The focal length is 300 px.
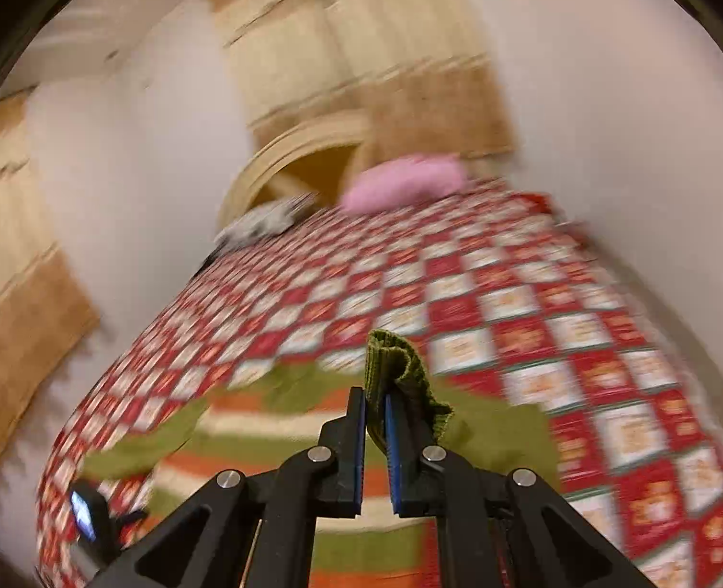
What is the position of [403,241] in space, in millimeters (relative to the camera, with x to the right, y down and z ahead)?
(122, -153, 847)

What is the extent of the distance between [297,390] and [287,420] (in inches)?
2.10

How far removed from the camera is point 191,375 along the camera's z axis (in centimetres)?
58.0

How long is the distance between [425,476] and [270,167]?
1865 mm

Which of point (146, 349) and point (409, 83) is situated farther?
point (409, 83)

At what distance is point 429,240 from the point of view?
2.645 feet

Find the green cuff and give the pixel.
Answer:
(397,368)

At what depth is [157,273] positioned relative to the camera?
5.951 ft

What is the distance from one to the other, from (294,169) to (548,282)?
1.54 meters

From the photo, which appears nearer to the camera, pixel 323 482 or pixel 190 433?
pixel 323 482

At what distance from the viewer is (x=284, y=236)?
1388 mm

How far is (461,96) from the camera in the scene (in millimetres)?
1234

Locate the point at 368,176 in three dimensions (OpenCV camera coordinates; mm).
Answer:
(29, -555, 1321)

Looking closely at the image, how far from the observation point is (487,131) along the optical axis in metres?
1.30

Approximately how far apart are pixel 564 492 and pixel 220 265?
1.57 meters

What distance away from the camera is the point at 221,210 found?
183.3 cm

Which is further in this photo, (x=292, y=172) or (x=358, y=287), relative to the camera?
(x=292, y=172)

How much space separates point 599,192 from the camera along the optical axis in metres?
1.24
